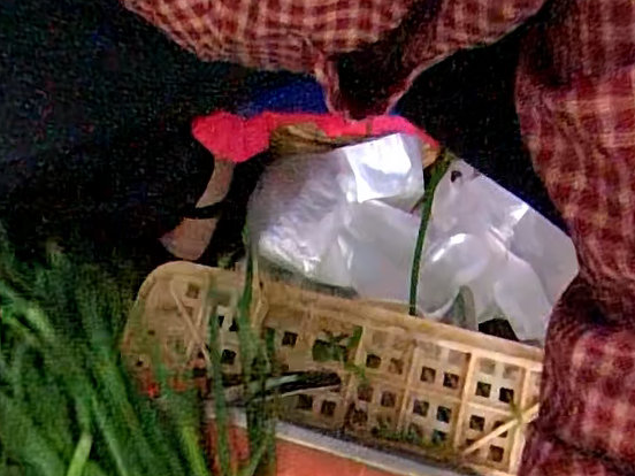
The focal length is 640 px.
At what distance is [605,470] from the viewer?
0.720 feet

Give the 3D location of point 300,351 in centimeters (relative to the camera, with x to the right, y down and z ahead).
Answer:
(-1.4, 9.5, 54.0)

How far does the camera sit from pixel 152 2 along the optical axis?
0.974ft

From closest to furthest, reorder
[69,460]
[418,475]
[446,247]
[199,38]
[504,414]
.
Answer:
1. [199,38]
2. [69,460]
3. [418,475]
4. [504,414]
5. [446,247]

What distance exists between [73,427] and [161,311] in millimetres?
165

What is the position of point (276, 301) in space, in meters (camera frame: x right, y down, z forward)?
(-0.035, 0.055, 0.552)

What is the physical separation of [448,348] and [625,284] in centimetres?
32.4

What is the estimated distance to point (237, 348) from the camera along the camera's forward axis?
546 mm

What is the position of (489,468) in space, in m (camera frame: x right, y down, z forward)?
(0.134, 0.180, 0.491)

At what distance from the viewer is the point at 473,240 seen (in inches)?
23.86

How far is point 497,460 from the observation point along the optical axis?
493 mm

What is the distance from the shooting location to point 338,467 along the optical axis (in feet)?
1.415

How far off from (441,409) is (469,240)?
0.174 meters

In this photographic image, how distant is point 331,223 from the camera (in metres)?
0.558

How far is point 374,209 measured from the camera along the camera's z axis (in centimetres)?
65.4

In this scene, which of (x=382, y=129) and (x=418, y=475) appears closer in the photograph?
(x=418, y=475)

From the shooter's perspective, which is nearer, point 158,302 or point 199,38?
point 199,38

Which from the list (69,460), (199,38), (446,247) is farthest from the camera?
(446,247)

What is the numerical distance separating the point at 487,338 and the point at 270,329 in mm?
184

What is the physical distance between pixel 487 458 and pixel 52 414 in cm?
31.5

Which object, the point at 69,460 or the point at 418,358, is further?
the point at 418,358

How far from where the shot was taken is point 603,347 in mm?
223
